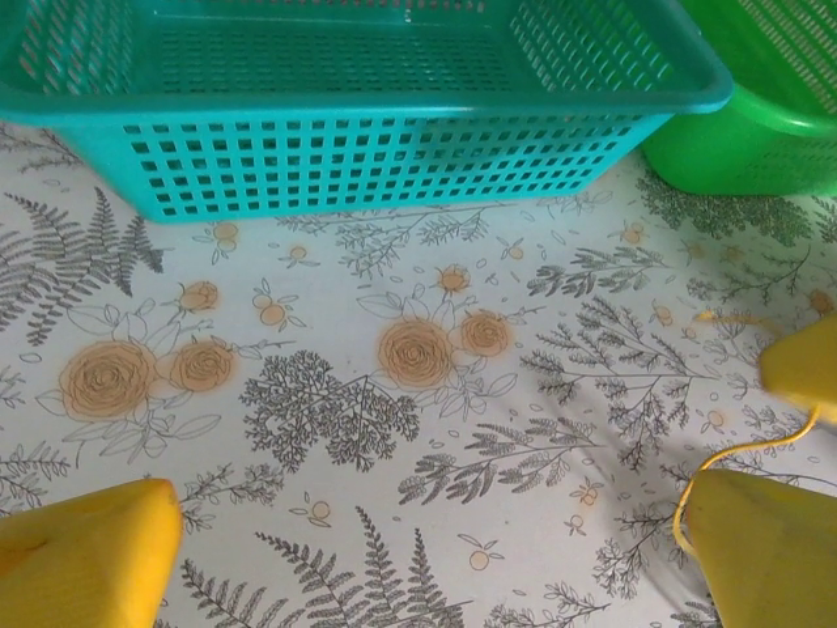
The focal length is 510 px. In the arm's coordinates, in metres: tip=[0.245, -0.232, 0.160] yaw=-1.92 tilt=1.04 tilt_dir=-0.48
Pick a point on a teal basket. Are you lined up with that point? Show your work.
Teal basket: pixel (216, 110)
Spot straight below the gripper: (358, 581)
Error right in the picture: about -0.073 m
Error up in the picture: about 0.144 m
Picture right, in the arm's axes = (cos(yaw), sin(yaw)) = (cos(-1.92), sin(-1.92)) = (-0.342, -0.940)
Picture up, in the arm's axes = (-sin(yaw), cos(yaw)) = (0.940, -0.342)
Move = error right * picture right + error up * picture up = -0.073 * (-0.342, -0.940) + 0.144 * (0.940, -0.342) = (0.160, 0.019) m
Target = tip + move = (0.245, -0.232) + (0.160, 0.019) = (0.405, -0.213) m
Length of the move = sqrt(0.160^2 + 0.019^2) = 0.161 m
Lined up (within 0.02 m)? 0.161 >= 0.02, so no
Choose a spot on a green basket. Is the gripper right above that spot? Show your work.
Green basket: pixel (772, 143)
Spot straight below the gripper: (358, 581)
Error right in the picture: about 0.231 m
Error up in the picture: about 0.235 m
Picture right, in the arm's axes = (cos(yaw), sin(yaw)) = (cos(-1.92), sin(-1.92)) = (-0.342, -0.940)
Picture up, in the arm's axes = (-sin(yaw), cos(yaw)) = (0.940, -0.342)
Move = error right * picture right + error up * picture up = 0.231 * (-0.342, -0.940) + 0.235 * (0.940, -0.342) = (0.142, -0.298) m
Target = tip + move = (0.245, -0.232) + (0.142, -0.298) = (0.387, -0.530) m
Length of the move = sqrt(0.142^2 + (-0.298)^2) = 0.330 m
Lined up (within 0.02 m)? 0.330 >= 0.02, so no
